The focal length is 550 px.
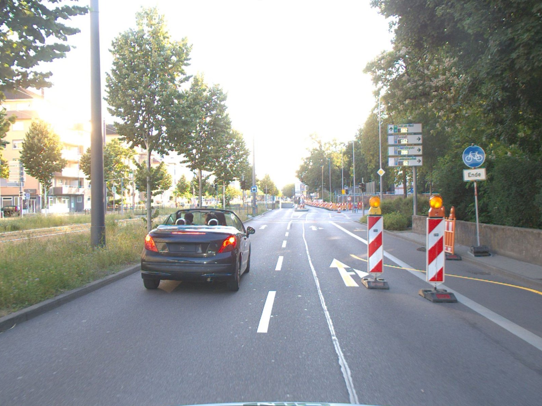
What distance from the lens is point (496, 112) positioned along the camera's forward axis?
17.6m

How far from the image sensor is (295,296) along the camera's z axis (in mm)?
8874

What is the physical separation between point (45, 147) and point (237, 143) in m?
13.5

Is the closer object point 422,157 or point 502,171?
point 502,171

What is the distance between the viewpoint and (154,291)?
363 inches

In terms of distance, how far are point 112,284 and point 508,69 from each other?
9.38 metres

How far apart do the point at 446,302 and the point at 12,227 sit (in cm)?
2549

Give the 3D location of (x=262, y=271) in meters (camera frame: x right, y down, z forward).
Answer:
(-0.20, 1.43, 12.00)

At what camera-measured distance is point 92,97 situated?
13.4 m

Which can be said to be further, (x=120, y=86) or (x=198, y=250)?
(x=120, y=86)

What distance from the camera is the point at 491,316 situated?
7.57 m

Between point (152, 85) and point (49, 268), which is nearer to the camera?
point (49, 268)

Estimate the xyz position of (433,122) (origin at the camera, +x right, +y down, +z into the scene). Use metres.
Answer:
(9.15, -4.36, 31.14)

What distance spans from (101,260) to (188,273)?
4.02 m

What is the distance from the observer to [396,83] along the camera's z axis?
2502 centimetres

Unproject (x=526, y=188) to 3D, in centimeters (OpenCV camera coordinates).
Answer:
(790, -41, 1713)

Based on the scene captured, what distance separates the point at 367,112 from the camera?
135 ft

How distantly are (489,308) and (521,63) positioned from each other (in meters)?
5.33

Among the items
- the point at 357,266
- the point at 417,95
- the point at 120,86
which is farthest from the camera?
the point at 417,95

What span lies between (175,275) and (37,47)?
4.04 metres

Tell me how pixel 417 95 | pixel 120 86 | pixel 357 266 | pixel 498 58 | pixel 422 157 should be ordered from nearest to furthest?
1. pixel 498 58
2. pixel 357 266
3. pixel 120 86
4. pixel 417 95
5. pixel 422 157

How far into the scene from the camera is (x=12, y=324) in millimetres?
6386

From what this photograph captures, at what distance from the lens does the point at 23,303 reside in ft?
23.9
